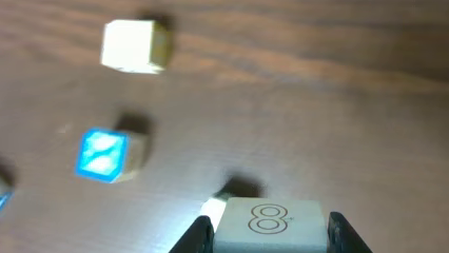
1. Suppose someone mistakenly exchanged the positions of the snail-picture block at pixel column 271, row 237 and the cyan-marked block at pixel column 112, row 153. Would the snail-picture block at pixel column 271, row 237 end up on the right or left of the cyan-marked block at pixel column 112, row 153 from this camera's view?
left
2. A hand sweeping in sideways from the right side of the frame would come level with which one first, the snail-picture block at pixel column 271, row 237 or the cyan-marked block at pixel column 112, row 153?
the snail-picture block
